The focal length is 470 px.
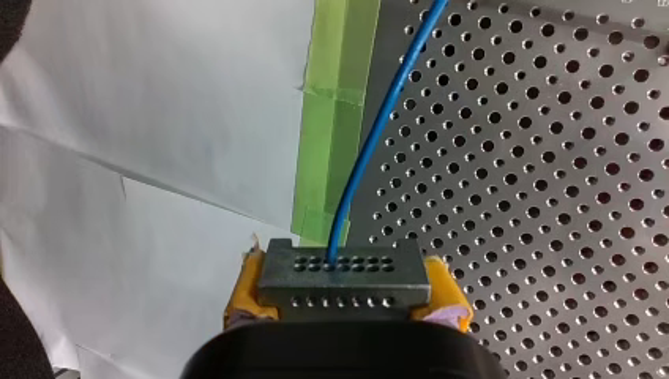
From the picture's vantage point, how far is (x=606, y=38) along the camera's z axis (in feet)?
0.981

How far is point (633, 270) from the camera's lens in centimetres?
32.5

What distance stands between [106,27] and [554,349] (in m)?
0.468

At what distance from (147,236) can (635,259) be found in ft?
1.390

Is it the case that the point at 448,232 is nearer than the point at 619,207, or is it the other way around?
the point at 619,207

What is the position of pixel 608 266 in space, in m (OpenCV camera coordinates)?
(0.188, 0.044, 0.330)

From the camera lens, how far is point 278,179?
0.403m

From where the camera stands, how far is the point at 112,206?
1.606 feet

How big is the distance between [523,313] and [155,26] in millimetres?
383

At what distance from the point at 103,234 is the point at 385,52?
35.4 cm

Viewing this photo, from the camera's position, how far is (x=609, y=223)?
0.323 m

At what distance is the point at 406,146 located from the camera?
358mm

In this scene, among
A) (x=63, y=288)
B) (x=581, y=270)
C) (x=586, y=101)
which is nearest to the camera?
(x=586, y=101)

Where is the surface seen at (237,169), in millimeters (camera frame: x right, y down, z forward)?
(-87, -29, 417)

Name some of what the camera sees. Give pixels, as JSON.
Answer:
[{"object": "blue cable", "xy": [377, 138]}, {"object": "grey multi-hole connector", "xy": [344, 273]}]

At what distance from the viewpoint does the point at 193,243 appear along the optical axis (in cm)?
46.0

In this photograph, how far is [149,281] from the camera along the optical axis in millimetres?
500

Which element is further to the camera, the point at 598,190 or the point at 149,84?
the point at 149,84
